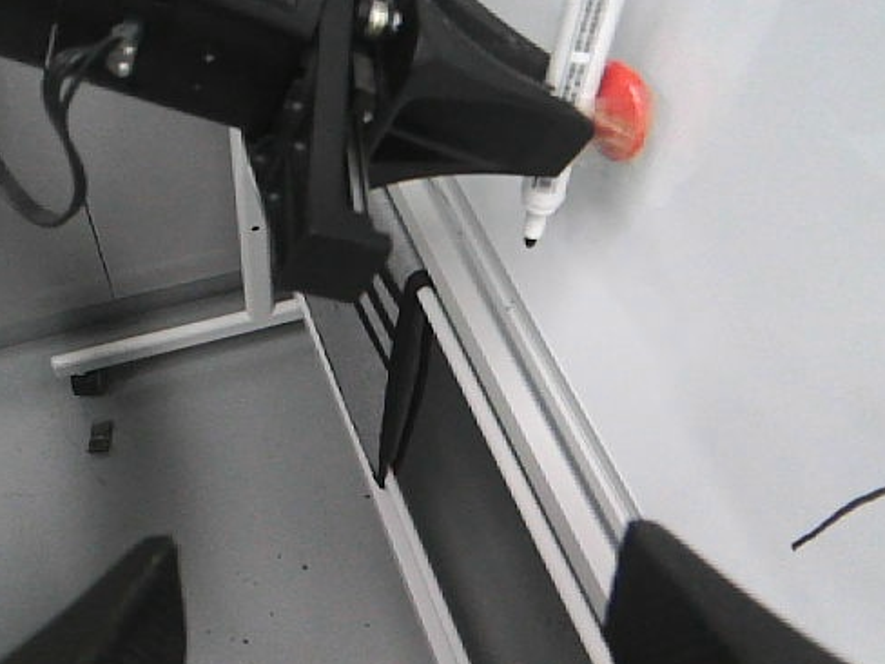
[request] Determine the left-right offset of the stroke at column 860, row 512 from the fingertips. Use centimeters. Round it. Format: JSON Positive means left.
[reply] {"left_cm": -13}
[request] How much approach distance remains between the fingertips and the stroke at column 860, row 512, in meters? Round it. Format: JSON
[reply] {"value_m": 0.12}
